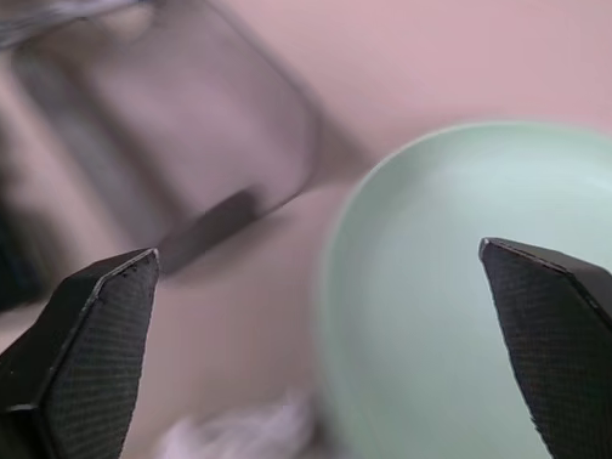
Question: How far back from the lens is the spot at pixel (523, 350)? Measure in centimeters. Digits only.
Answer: 9

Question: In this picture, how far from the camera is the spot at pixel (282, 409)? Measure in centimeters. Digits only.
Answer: 17

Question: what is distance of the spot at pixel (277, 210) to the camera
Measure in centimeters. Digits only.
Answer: 23

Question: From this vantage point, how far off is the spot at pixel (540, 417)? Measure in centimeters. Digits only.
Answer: 8

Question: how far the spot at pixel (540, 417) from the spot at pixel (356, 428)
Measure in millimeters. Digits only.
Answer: 91

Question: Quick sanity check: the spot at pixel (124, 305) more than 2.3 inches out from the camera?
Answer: yes

